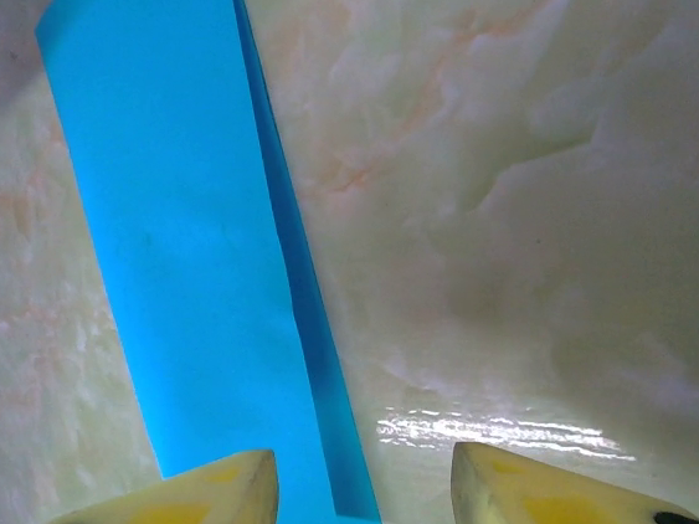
1. How much distance separates the camera from the thin teal-blue paper sheet at [154, 103]? Roughly is fine. Don't use digits.
One hundred fifty-seven millimetres
2. Say whether the arm needs to shift left or right to align with the thin teal-blue paper sheet at [154, 103].
Left
3. Please tell me if, in the camera image, the end effector must shift up or down to be aimed at the thin teal-blue paper sheet at [154, 103].
Up
